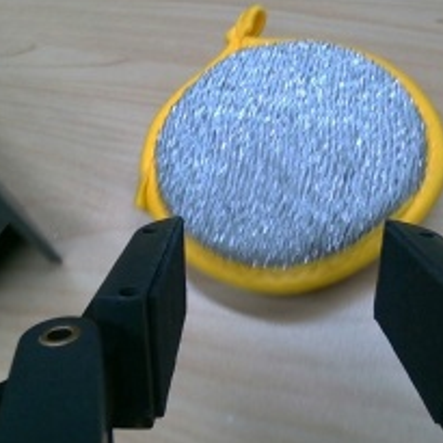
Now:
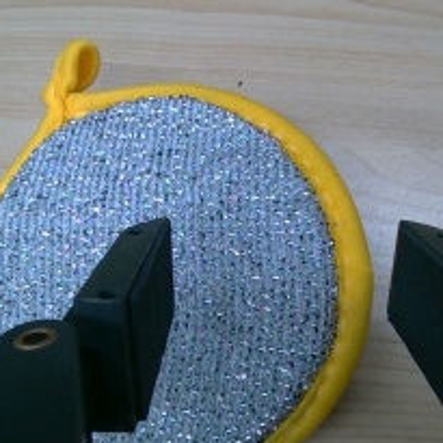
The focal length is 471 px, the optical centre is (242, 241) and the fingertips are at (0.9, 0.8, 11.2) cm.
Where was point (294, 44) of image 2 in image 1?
[395, 42]
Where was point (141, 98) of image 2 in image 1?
[300, 40]
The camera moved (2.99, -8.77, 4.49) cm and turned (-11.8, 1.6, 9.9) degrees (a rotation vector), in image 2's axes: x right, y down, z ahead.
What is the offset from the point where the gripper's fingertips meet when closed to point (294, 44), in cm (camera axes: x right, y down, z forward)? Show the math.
Match in image 1: (395, 42)
Lens distortion: small
With the camera's turn undone = (395, 42) rotated by (11.8, -1.6, -9.9) degrees = (349, -109)
Disparity in y = -109 - 44 = -153 px
Pixels from centre = -109 - 241 = -350 px
Depth = (focal length * move down - pixels from centre * move ahead) / disparity = (471 * (-8.77) - (-350) * 4.49) / (-153) = (-4130.67 - (-1571.5)) / (-153) = -2559.17 / (-153) = 16.7 cm
Right of the camera = (x - centre x) * depth / focal length = (294 - 242) * 16.7 / 471 = 1.8 cm
Down from the camera = (y - centre y) * depth / focal length = (44 - 241) * 16.7 / 471 = -7.0 cm
Offset = (right, down, depth) - fingertips = (1.8, -7.0, 16.7) - (0.9, 0.8, 11.2) = (0.9, -7.8, 5.5) cm
Between the fingers? no
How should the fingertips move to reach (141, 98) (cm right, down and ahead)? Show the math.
Match in image 1: (300, 40)
Lens distortion: small
With the camera's turn undone = (300, 40) rotated by (11.8, -1.6, -9.9) degrees = (244, -94)
Disparity in y = -94 - 98 = -192 px
Pixels from centre = -94 - 241 = -335 px
Depth = (focal length * move down - pixels from centre * move ahead) / disparity = (471 * (-8.77) - (-335) * 4.49) / (-192) = (-4130.67 - (-1504.15)) / (-192) = -2626.52 / (-192) = 13.7 cm
Right of the camera = (x - centre x) * depth / focal length = (141 - 242) * 13.7 / 471 = -2.9 cm
Down from the camera = (y - centre y) * depth / focal length = (98 - 241) * 13.7 / 471 = -4.2 cm
Offset = (right, down, depth) - fingertips = (-2.9, -4.2, 13.7) - (0.9, 0.8, 11.2) = (-3.8, -5.0, 2.5) cm
Between the fingers? no
